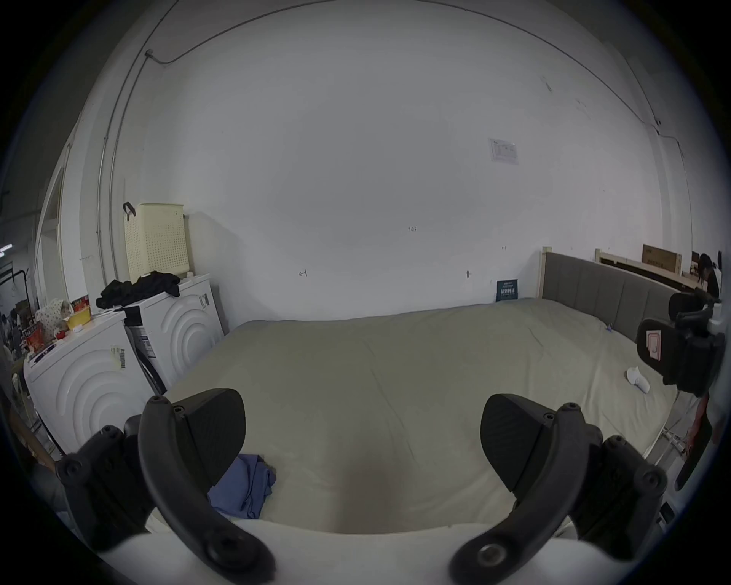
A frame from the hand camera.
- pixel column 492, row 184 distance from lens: 1.07 metres
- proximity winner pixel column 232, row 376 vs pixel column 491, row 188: Pixel column 232, row 376
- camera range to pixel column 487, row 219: 1.13 metres
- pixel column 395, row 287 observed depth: 1.23 metres
